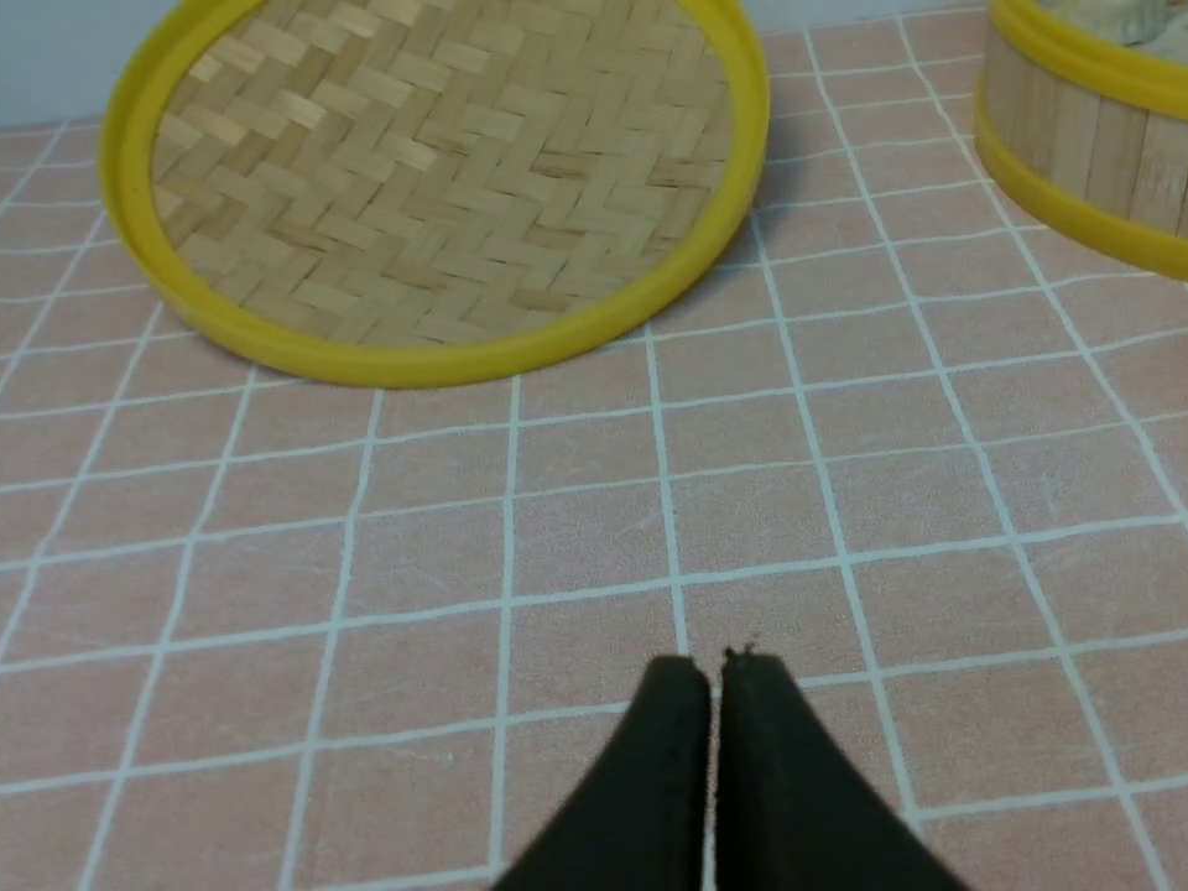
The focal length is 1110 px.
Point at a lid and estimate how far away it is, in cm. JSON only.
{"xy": [436, 186], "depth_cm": 46.0}
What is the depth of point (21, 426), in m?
0.392
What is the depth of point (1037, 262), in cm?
41.6
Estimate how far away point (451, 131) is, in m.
0.478
